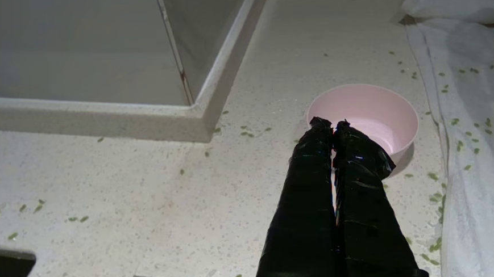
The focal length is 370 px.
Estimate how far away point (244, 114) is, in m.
0.422
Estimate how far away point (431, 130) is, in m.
0.408
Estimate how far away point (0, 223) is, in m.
0.349
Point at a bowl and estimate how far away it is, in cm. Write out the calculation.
Location: (377, 112)
Edge pixels: (321, 93), (415, 137)
Size in pixels = √((415 − 321)² + (137 − 93)²) = 104 px
Real size ≈ 10.5 cm
Depth = focal length × real size / size in pixels = 370 × 10.5 / 104 = 37.4 cm
